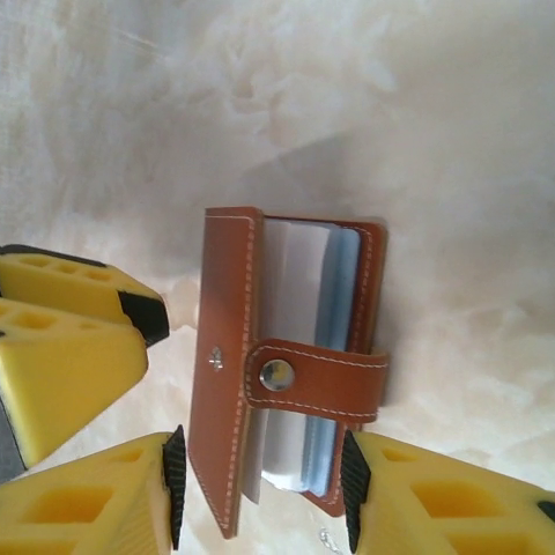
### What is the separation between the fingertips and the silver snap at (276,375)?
I estimate 4.2 cm.

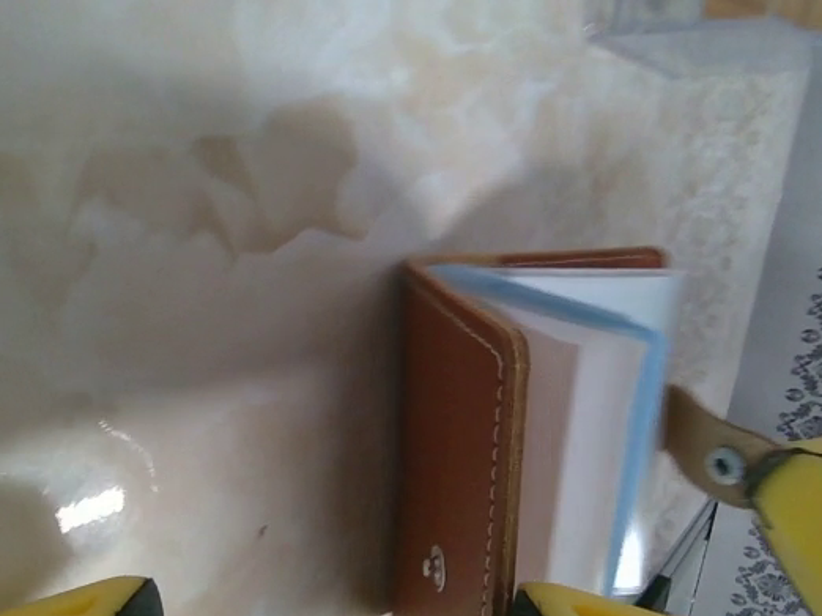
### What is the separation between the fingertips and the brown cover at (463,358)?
I estimate 4.9 cm.

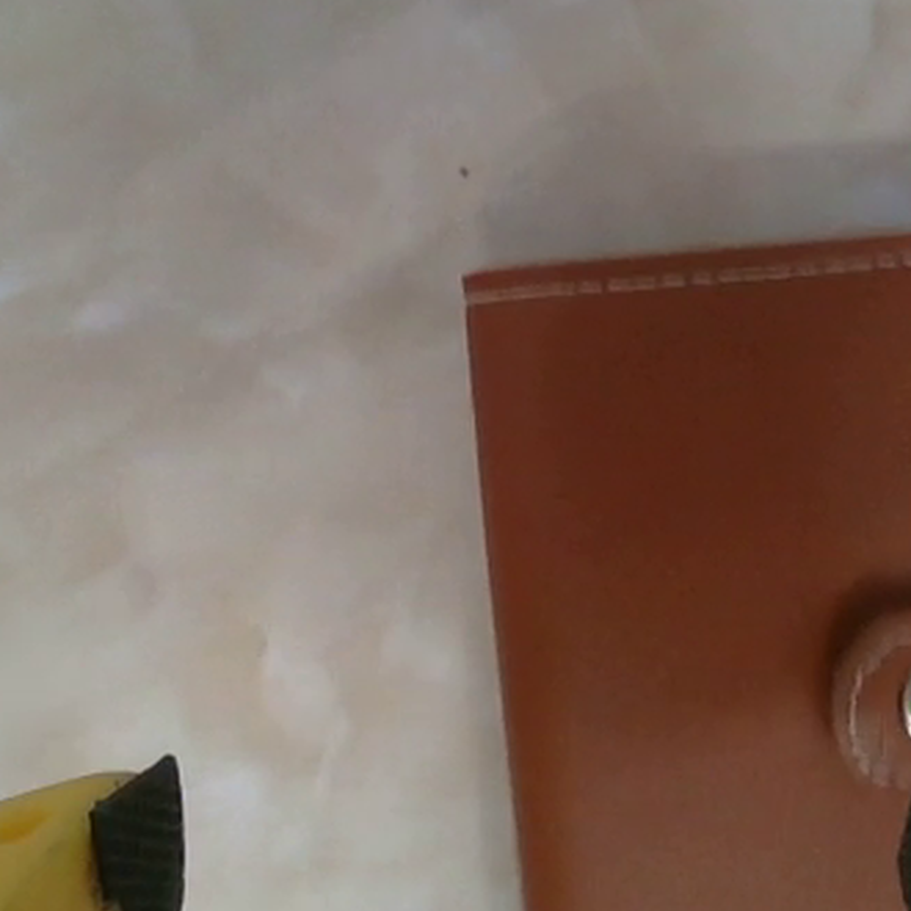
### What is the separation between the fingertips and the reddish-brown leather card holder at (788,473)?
I estimate 5.0 cm.

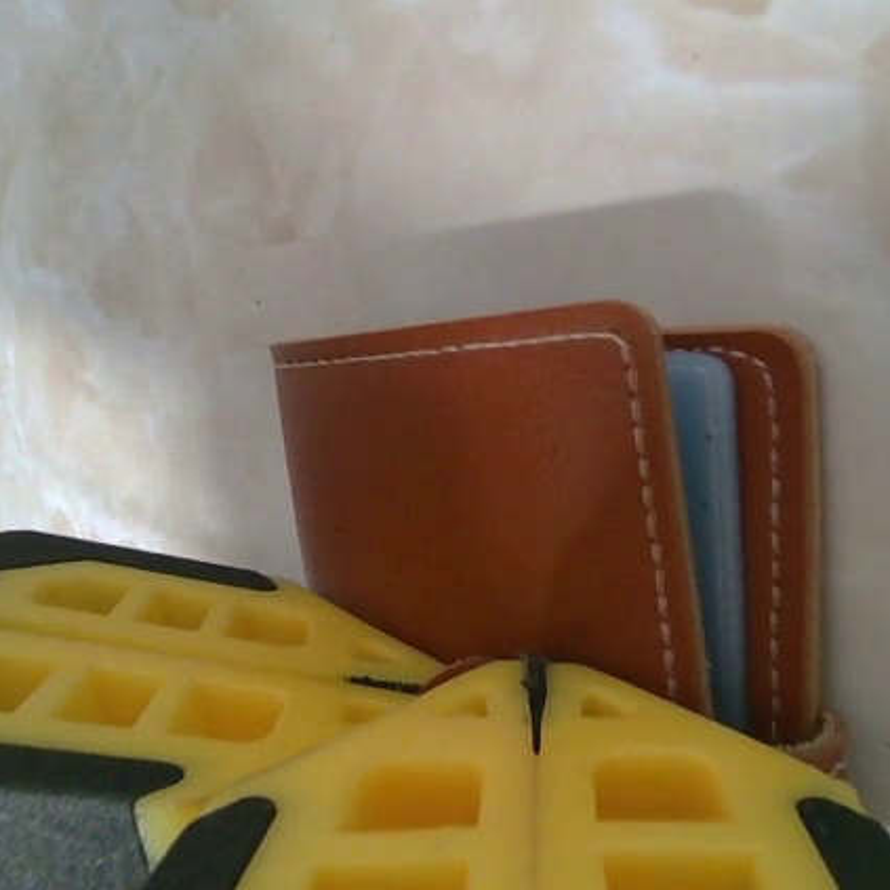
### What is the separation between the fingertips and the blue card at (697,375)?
I estimate 4.1 cm.

